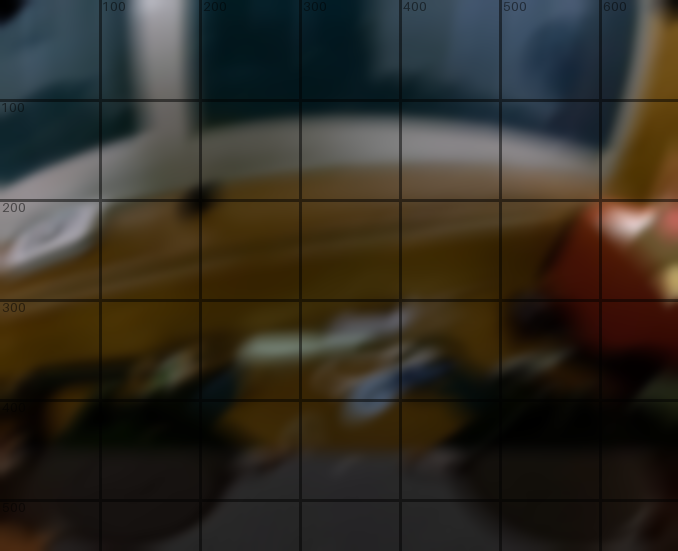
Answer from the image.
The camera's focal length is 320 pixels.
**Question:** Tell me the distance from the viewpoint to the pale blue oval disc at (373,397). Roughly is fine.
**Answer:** 223 millimeters

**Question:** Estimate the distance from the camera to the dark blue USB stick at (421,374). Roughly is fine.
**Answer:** 229 millimeters

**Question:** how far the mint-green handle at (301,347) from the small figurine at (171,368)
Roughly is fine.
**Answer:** 101 millimeters

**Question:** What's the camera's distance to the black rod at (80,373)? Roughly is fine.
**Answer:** 187 millimeters

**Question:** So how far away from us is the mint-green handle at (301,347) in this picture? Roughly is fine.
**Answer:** 241 millimeters

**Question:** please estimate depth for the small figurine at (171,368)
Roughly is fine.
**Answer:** 195 millimeters

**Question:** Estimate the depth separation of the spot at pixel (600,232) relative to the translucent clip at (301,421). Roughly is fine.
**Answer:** 47 millimeters

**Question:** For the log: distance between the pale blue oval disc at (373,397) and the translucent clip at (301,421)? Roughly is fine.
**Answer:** 55 millimeters

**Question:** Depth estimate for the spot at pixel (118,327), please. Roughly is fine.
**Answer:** 186 millimeters

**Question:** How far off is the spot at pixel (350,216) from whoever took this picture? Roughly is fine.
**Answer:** 225 millimeters

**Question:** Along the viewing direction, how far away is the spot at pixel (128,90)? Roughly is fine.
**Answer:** 181 millimeters

